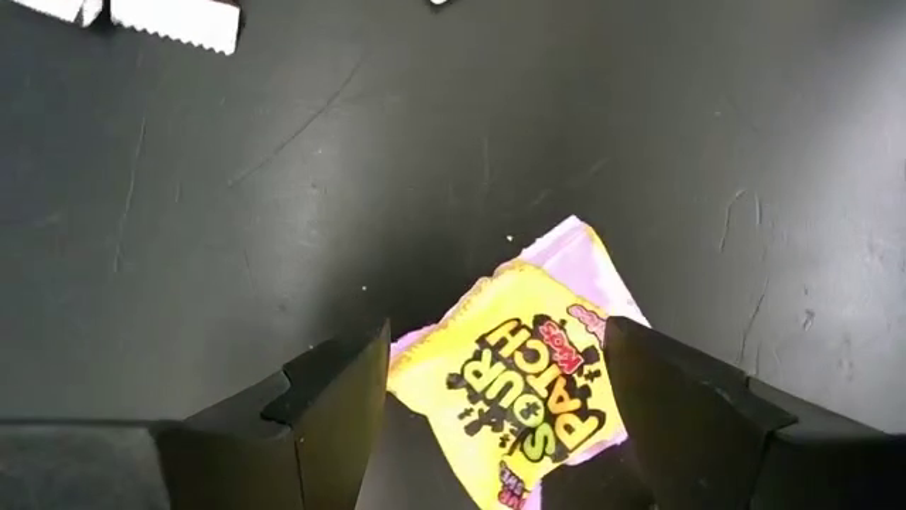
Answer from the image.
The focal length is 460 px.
> Shift needed to aim at the yellow candy packet @ (527, 381), excluding any forward motion (centimeters)?
The end effector points straight at the yellow candy packet @ (527, 381) after shifting 0.7 cm right and 1.3 cm down.
> So how far away from us is the yellow candy packet @ (527, 381) in this picture (centimeters)?
Seen from the camera, the yellow candy packet @ (527, 381) lies at a depth of 11.5 cm.
